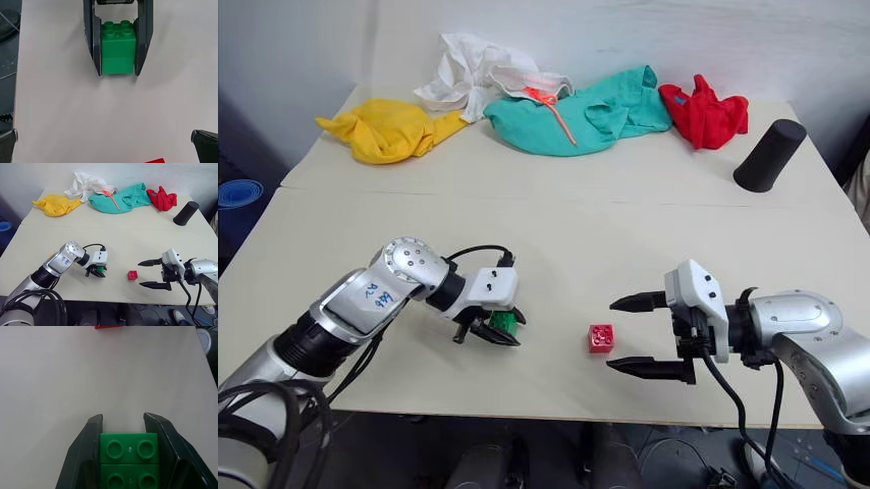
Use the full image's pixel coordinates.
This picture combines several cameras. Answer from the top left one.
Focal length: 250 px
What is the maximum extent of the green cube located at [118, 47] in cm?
about 4.8 centimetres
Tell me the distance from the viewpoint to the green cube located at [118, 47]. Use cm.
about 22.2 centimetres
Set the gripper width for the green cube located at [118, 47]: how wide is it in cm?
about 3.0 centimetres
